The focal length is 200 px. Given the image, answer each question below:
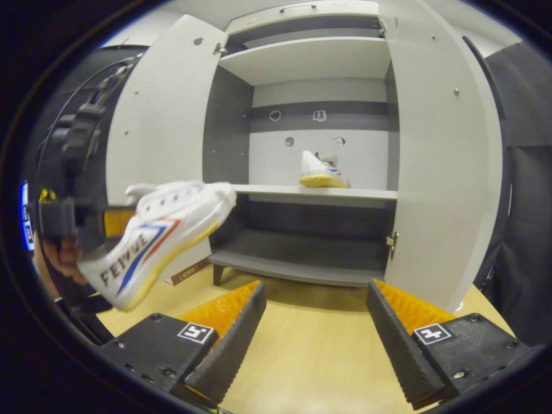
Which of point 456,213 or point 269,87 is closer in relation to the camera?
point 456,213

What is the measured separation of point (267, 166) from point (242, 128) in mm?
180

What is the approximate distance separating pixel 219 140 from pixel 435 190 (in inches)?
21.47

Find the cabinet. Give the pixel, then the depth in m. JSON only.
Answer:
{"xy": [443, 167], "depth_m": 0.132}

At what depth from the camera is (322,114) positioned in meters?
0.577

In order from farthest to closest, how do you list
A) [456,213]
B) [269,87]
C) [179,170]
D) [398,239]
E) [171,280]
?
[269,87]
[171,280]
[179,170]
[398,239]
[456,213]

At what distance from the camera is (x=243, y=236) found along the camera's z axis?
633 mm

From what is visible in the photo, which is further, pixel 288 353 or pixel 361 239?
pixel 361 239

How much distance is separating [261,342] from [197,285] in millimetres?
294

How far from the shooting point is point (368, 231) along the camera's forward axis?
1.887 ft

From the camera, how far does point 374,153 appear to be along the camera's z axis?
0.538 m

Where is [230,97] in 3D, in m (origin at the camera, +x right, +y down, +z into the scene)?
(-0.166, -0.397, 0.541)

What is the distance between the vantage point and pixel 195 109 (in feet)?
1.352

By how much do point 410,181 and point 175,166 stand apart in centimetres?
45.0

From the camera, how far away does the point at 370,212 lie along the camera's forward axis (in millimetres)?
563

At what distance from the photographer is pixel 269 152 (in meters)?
0.681

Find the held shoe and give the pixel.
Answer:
(159, 241)

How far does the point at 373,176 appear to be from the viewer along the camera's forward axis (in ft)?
1.825

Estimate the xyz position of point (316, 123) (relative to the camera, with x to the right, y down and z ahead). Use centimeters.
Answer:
(12.4, -31.5, 59.2)
